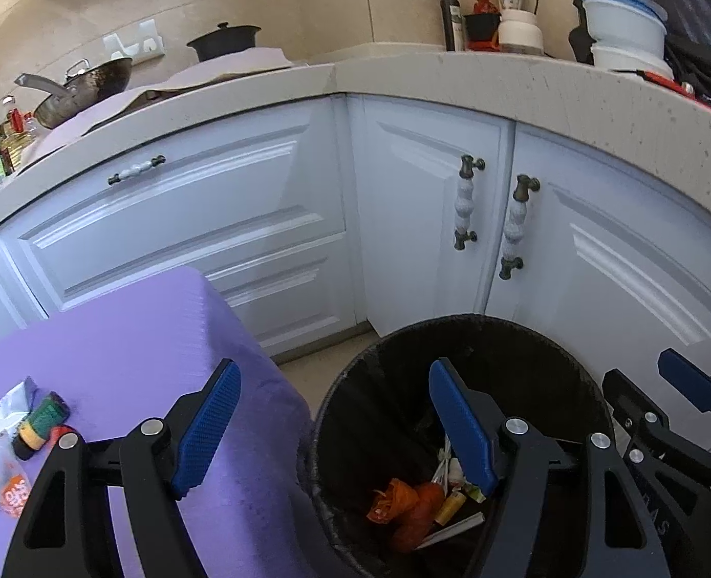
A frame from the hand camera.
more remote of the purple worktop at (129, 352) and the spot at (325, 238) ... The spot at (325, 238).
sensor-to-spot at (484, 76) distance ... 22 cm.
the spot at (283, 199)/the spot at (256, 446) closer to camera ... The spot at (256, 446).
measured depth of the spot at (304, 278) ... 74 cm.
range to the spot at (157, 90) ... 40 cm.
